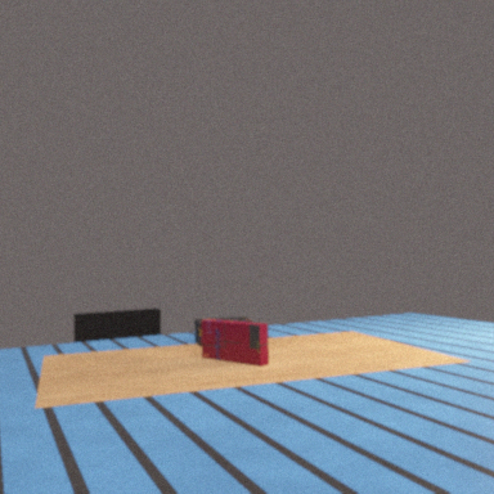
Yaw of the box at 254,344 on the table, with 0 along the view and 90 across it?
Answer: 47 degrees
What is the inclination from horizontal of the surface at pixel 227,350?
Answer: 90 degrees
